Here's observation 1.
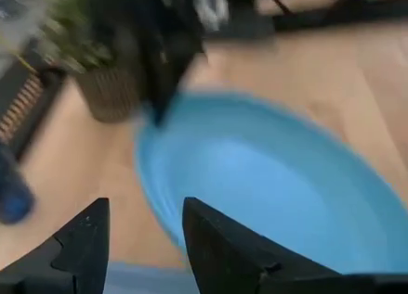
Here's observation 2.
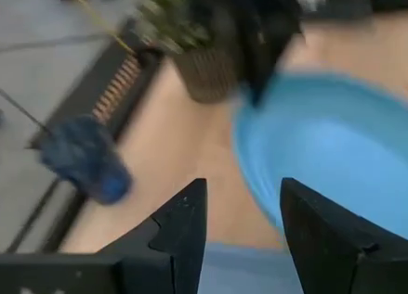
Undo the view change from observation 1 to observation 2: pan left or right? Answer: right
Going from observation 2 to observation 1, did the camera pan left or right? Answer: right
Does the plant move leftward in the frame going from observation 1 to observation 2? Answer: no
